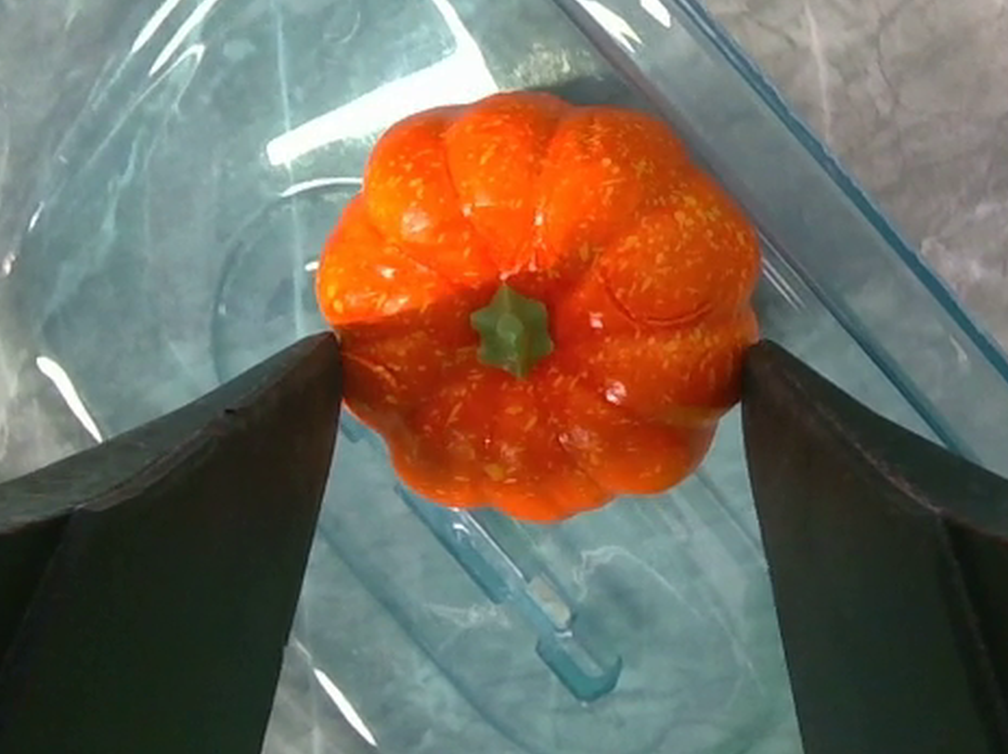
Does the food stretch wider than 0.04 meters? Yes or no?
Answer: Yes.
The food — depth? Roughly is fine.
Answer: 0.13 meters.
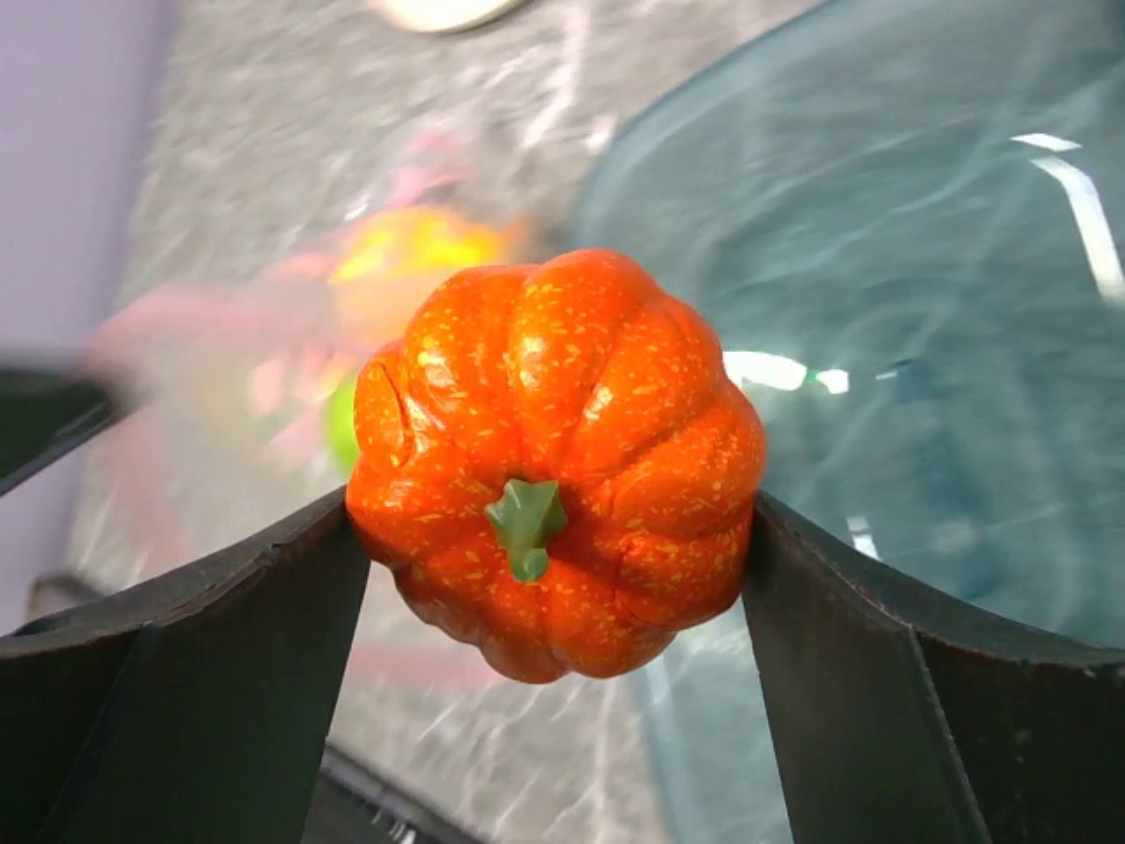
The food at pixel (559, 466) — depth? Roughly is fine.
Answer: 0.11 meters.
